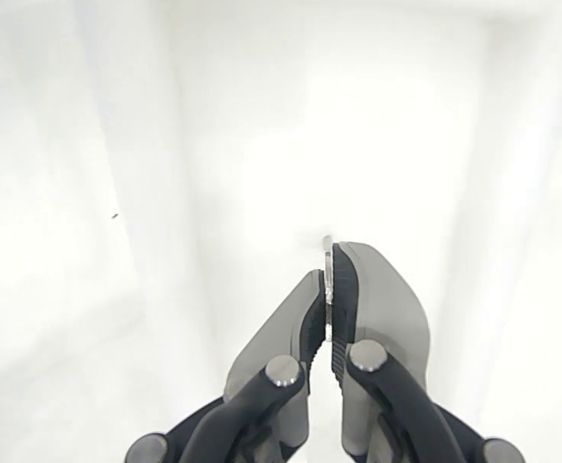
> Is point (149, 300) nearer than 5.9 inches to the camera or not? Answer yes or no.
no
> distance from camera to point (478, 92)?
7.2 inches
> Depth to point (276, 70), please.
6.7 inches
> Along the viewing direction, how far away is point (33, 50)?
6.3 inches
